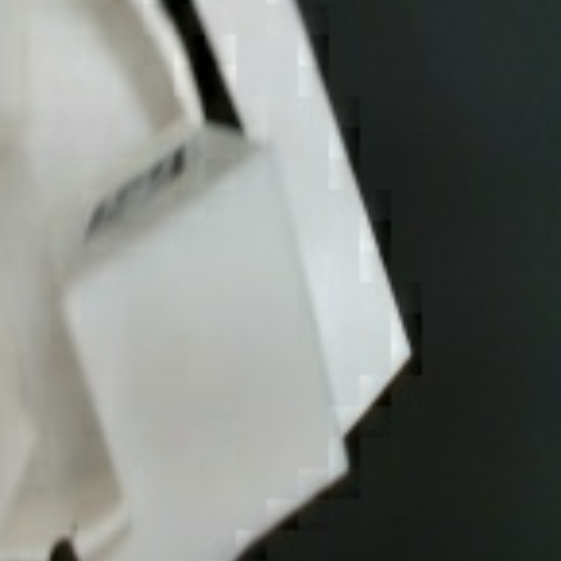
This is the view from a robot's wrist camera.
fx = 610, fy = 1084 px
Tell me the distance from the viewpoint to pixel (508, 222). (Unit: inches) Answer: About 7.8 in.
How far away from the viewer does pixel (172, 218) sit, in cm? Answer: About 9.2 cm.
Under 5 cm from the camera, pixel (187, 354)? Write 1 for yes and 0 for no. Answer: 0
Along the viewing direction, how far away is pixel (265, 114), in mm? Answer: About 152 mm.
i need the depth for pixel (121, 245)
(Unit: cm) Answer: About 9.5 cm.
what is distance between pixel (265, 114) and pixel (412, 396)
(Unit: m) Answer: About 0.083 m.
